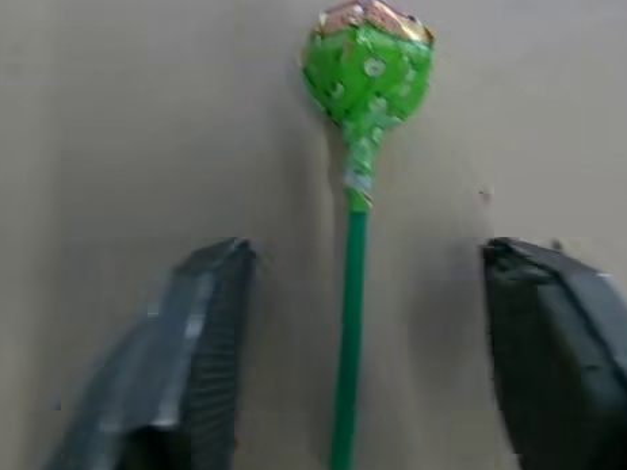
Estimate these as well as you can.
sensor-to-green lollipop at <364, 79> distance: 0.106 meters.
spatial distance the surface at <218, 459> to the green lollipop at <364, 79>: 0.073 meters.
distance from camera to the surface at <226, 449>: 0.080 meters.
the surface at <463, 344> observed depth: 0.103 meters.
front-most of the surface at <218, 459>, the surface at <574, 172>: The surface at <218, 459>.
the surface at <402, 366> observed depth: 0.101 meters.
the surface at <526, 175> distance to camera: 0.116 meters.
